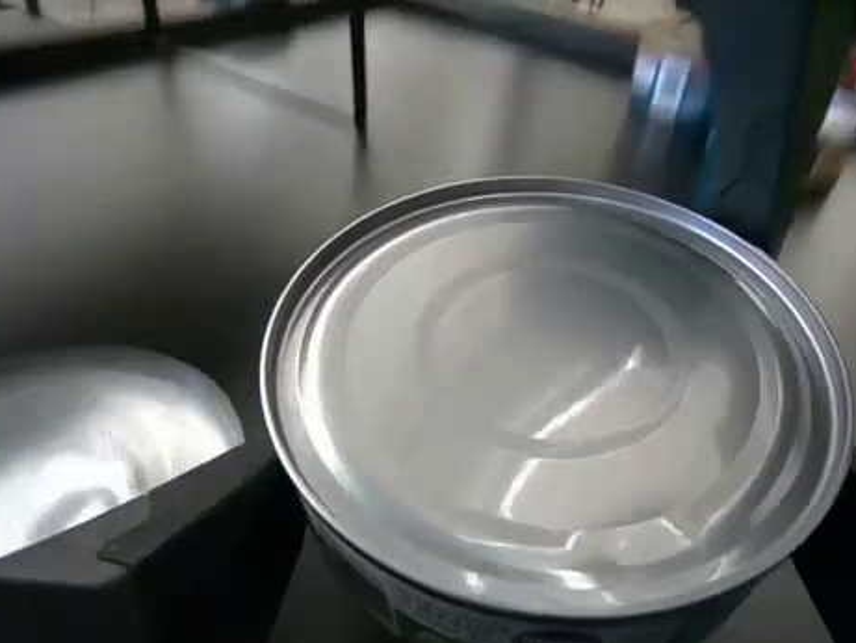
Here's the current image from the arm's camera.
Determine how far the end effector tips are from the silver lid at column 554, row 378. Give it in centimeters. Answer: The distance separating the silver lid at column 554, row 378 from the fingertips is 2.6 cm.
